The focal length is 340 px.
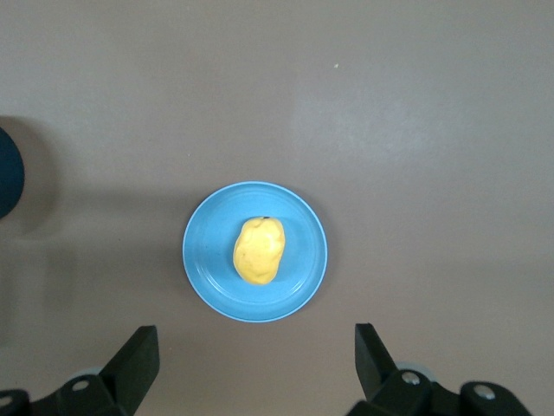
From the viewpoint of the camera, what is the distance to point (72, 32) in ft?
1.46

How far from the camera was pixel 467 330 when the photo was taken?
0.48 meters

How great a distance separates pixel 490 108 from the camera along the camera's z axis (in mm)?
432

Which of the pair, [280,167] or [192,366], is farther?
[192,366]

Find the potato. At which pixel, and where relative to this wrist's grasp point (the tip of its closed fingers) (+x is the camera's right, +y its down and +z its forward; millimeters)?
(260, 250), offset (-12, -8, 261)

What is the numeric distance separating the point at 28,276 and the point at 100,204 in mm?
162

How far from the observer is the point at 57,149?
0.47 m

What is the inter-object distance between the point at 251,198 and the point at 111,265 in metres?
0.23

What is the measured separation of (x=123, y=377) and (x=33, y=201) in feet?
1.58

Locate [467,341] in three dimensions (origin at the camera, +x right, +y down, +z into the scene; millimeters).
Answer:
(272, 189, 478)

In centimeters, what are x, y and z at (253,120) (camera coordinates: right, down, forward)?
(-3.5, -11.9, 45.0)

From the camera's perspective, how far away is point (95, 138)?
18.30 inches

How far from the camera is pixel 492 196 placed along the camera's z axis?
44.8cm

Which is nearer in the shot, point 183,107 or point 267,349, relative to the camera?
point 183,107

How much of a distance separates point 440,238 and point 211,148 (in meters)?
0.34

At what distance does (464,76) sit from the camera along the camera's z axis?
16.86 inches

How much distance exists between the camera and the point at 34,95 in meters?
0.46

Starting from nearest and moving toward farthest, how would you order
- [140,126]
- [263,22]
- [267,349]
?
[263,22] → [140,126] → [267,349]

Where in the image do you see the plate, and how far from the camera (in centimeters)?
(208, 260), 47.5 centimeters
